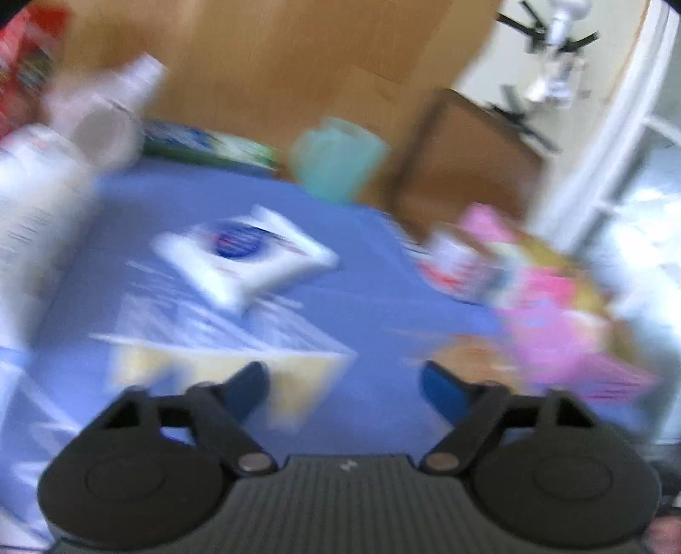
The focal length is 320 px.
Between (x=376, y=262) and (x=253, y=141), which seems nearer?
(x=376, y=262)

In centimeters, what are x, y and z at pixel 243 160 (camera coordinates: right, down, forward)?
(-13.4, -16.7, 36.8)

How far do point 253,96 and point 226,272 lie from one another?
0.328m

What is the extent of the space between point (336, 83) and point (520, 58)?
0.362m

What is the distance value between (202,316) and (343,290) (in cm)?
11.8

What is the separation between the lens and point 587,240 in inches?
24.60

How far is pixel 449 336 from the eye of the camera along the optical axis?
269 mm

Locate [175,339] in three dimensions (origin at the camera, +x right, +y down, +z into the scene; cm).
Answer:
(-9.7, 2.7, 15.7)

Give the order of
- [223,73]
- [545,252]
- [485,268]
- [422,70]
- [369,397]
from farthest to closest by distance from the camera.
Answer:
1. [545,252]
2. [422,70]
3. [223,73]
4. [485,268]
5. [369,397]

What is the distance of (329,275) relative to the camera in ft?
0.882

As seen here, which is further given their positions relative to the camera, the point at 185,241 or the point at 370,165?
the point at 370,165

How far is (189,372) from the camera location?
0.480 ft

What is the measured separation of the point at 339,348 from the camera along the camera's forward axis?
0.207 meters

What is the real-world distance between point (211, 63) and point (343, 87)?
0.199 metres

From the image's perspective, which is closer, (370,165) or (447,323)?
(447,323)

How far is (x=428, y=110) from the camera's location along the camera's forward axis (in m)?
0.438

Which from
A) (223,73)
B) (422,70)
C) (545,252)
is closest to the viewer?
(223,73)

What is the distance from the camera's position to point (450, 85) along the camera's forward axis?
1.401 feet

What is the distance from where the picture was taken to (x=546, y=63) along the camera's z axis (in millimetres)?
396

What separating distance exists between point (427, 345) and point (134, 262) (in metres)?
0.231

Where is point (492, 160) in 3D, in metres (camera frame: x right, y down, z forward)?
(0.270, -0.243, 0.509)

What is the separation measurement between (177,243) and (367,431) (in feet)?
0.593

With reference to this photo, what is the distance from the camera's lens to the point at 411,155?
47.7cm
